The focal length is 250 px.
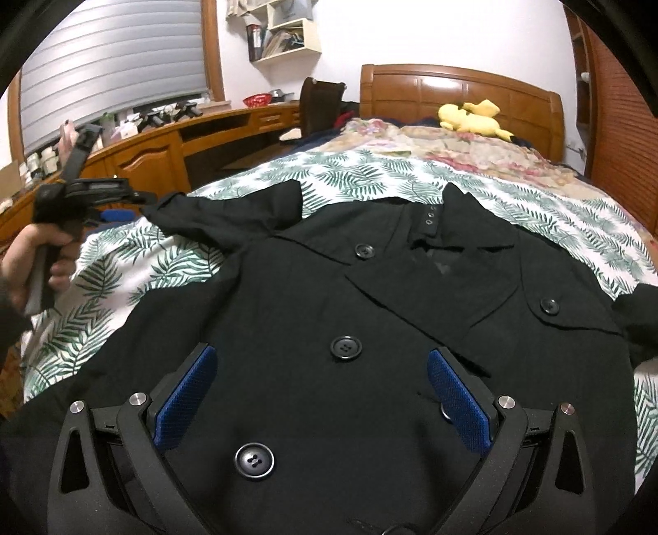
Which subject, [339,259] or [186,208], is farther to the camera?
[186,208]

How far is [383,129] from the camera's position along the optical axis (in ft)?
4.075

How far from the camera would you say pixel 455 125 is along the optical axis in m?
1.122

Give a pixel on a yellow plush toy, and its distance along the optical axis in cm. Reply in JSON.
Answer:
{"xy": [469, 115], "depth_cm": 108.7}

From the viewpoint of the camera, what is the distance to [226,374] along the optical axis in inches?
6.36

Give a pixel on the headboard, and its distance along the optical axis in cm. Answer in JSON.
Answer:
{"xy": [461, 91], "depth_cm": 112.3}

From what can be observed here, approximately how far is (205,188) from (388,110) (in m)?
1.403

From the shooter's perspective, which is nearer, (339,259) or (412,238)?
(339,259)

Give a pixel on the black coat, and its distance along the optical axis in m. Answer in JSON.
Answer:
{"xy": [370, 329], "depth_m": 0.194}

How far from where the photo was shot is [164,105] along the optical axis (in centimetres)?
114.2

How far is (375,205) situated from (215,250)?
0.240 metres

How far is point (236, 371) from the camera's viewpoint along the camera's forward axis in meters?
0.164

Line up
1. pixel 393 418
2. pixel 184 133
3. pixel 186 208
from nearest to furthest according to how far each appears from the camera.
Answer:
1. pixel 393 418
2. pixel 186 208
3. pixel 184 133

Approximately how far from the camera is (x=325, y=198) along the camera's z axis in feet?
1.500

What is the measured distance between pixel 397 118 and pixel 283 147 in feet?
2.557

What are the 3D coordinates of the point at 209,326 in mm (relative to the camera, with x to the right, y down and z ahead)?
(-94, 45, 194)

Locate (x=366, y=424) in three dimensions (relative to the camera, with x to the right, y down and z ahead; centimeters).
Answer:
(2.7, 9.0, 13.0)

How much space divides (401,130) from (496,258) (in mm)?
1246

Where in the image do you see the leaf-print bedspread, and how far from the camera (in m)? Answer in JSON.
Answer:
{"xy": [535, 206], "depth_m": 0.406}

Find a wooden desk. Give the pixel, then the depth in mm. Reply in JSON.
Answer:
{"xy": [173, 144], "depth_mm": 919}

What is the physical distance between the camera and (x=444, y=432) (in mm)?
117

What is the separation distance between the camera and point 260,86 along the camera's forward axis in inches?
66.48
